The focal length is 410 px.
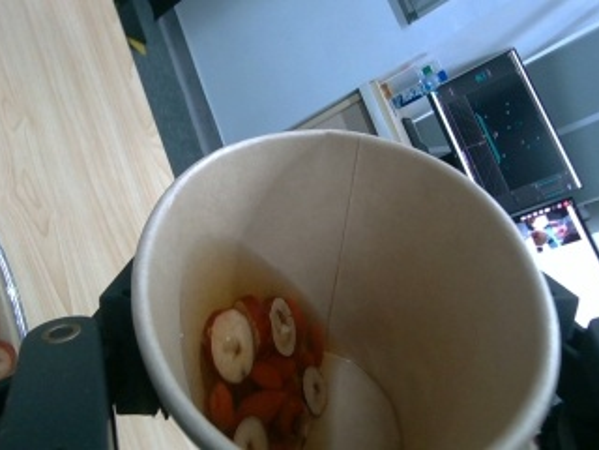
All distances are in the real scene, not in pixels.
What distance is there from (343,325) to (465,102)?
5.840ft

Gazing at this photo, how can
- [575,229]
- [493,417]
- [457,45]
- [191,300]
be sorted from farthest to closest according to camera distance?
1. [575,229]
2. [457,45]
3. [191,300]
4. [493,417]

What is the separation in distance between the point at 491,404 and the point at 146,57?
1766mm

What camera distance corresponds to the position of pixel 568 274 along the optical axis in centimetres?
152.1

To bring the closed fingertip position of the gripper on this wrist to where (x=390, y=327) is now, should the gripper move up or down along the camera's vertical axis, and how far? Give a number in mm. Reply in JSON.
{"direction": "down", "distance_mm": 23}

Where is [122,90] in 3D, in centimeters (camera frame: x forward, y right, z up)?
(48.6, -21.6, 16.3)

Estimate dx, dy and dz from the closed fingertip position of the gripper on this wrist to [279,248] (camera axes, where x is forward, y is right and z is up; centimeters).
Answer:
(0.5, -1.0, 0.0)

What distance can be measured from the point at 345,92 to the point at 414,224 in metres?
1.441

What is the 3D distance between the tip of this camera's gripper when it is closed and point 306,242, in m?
0.008

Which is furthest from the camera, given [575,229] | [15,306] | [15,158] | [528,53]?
[528,53]

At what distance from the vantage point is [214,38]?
1.663m

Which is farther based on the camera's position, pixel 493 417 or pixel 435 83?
pixel 435 83

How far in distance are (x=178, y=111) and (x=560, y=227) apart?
1.526 meters

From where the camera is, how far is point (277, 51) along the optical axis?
154.8 cm

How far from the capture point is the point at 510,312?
0.256 ft

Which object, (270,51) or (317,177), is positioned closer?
(317,177)

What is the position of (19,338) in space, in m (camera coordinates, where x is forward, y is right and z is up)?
(0.173, -0.123, -0.050)

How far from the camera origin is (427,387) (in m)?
0.101

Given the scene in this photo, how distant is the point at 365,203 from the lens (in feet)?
0.360

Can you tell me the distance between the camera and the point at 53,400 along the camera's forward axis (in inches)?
2.03

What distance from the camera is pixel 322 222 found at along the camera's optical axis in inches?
4.59

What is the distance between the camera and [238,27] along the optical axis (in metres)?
1.612

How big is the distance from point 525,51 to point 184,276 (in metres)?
2.039

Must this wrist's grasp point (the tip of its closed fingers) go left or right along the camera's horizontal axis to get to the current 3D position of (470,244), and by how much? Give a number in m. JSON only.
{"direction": "right", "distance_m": 0.033}

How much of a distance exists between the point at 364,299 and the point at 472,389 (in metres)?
0.048

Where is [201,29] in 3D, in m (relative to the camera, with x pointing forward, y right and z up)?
(1.689, -0.414, 0.824)

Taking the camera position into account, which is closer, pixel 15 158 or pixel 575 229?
pixel 15 158
